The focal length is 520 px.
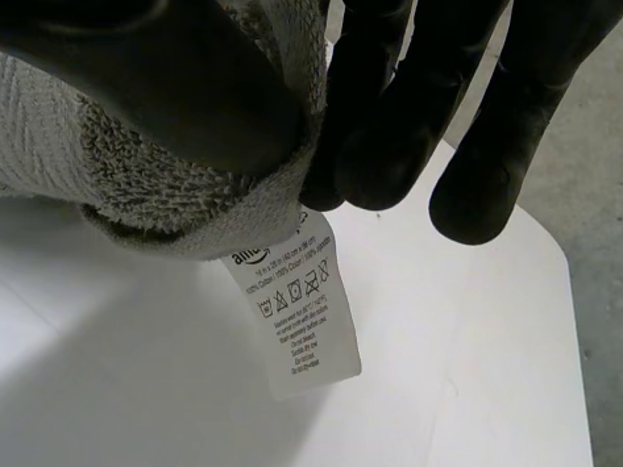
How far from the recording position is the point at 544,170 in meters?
0.625

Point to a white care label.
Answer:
[298, 311]

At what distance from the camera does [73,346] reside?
0.583 ft

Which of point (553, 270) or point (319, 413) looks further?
point (553, 270)

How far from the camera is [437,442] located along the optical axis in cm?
26.3

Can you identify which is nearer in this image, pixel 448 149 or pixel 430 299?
pixel 430 299

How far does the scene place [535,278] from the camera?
0.509m

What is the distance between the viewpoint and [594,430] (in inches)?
29.23

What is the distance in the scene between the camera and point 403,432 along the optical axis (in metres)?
0.251

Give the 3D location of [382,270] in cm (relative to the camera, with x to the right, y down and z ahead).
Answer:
(4.6, 2.4, 33.7)

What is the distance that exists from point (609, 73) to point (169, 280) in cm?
54.5

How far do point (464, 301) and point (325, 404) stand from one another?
183 millimetres

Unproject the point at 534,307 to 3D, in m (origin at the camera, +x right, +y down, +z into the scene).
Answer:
(0.197, 0.066, 0.459)

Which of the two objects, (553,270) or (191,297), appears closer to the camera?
(191,297)

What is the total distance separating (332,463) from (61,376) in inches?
4.44

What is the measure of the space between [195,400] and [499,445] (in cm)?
19.3

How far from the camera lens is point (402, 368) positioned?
28.2 cm

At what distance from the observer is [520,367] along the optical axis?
0.371 m
